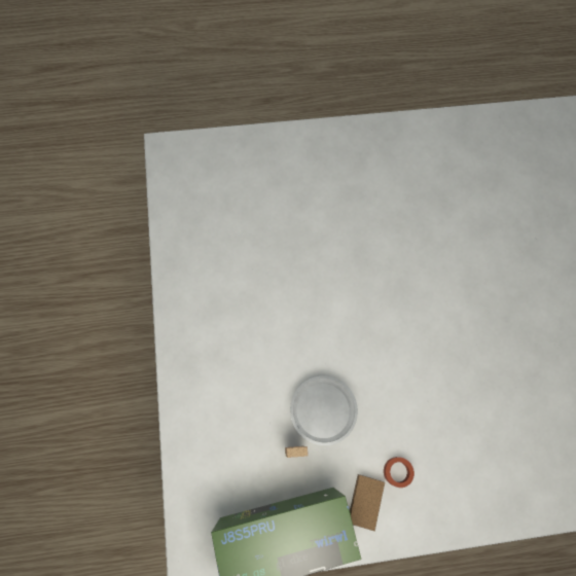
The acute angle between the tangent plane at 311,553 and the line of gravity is 90 degrees.
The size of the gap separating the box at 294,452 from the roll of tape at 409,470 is 13.5 centimeters.
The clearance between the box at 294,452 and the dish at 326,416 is 1.0 centimeters.
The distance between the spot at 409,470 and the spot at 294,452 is 20.9 centimeters.
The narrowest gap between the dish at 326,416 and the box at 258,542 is 6.7 centimeters.
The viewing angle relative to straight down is 17 degrees.
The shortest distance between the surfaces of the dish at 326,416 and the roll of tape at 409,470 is 7.8 centimeters.
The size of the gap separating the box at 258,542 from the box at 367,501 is 0.8 centimeters.
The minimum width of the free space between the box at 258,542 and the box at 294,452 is 6.1 centimeters.
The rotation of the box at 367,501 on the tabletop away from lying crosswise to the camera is 74 degrees.
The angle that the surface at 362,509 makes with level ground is 0 degrees.
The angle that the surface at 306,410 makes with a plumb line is 90 degrees.
